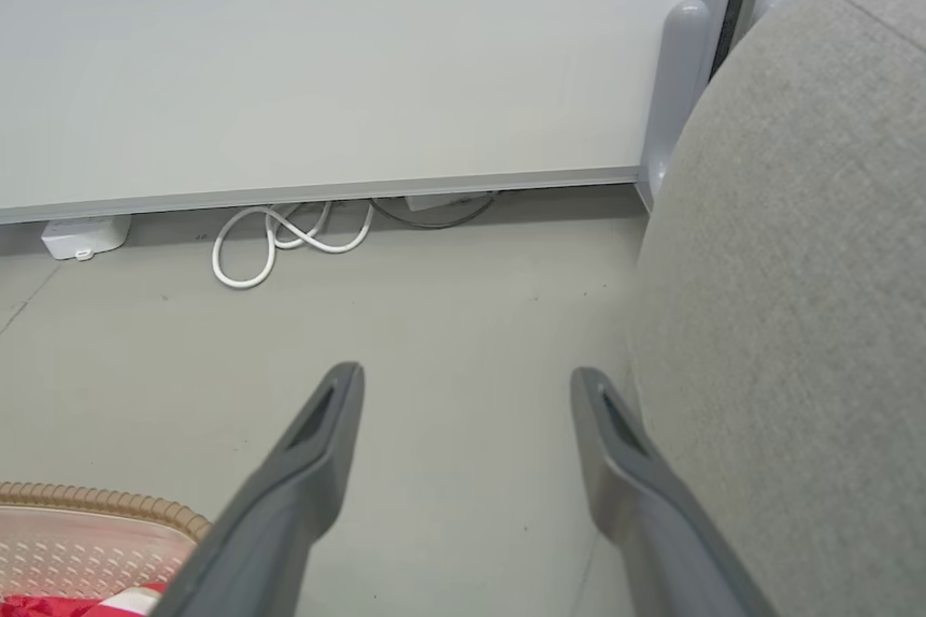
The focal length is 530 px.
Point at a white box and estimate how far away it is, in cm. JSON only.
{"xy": [84, 235], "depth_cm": 65.9}
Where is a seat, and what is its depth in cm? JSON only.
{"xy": [915, 347], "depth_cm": 11.7}
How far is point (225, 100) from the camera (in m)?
0.53
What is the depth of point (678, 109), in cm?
53.5
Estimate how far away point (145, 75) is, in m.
0.51
